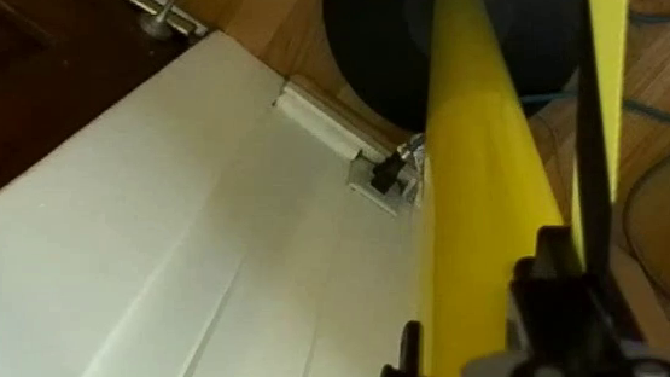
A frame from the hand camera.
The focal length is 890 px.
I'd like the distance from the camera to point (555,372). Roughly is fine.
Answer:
0.12 metres.
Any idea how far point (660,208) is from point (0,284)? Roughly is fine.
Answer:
0.98 metres.
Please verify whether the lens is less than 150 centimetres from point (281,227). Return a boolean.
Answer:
True
